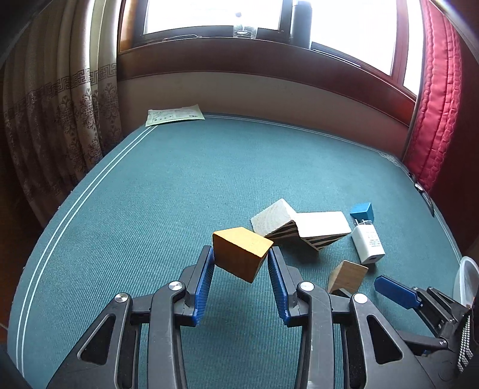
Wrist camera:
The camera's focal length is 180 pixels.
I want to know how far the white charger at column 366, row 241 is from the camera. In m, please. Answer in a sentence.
The camera sees the white charger at column 366, row 241 at a depth of 0.165 meters.
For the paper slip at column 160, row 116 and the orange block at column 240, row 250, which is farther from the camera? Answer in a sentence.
Between the paper slip at column 160, row 116 and the orange block at column 240, row 250, the object deeper in the scene is the paper slip.
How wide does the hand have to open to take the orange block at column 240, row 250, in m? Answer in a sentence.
Side to side, the width of the orange block at column 240, row 250 is about 0.031 meters.
